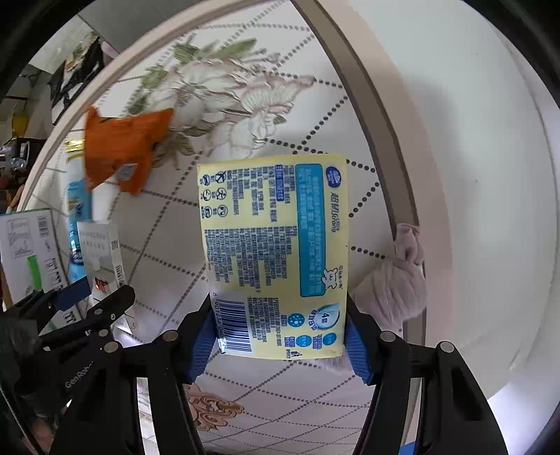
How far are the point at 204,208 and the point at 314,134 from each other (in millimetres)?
88

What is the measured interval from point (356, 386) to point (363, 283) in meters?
0.119

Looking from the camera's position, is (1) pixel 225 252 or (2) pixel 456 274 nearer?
(1) pixel 225 252

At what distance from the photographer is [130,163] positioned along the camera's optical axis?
129 mm

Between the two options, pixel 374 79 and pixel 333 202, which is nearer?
pixel 333 202

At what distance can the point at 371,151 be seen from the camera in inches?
4.91

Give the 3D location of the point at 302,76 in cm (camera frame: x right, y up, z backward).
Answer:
(1.7, 11.3, -12.0)

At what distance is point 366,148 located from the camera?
125mm

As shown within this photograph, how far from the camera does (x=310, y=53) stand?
115mm

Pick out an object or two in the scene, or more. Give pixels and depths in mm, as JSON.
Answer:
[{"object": "yellow tissue pack", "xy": [275, 252], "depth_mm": 83}, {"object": "pale pink cloth", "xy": [399, 277], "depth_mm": 117}]

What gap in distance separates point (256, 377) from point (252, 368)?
1.2 cm

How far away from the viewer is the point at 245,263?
85 mm

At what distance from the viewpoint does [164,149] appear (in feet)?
0.464

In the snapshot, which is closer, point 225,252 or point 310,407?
point 225,252

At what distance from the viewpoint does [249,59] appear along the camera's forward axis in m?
0.121

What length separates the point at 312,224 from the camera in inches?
3.17

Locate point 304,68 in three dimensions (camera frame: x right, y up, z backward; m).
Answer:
(0.019, 0.120, -0.118)

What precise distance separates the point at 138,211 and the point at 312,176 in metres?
0.150
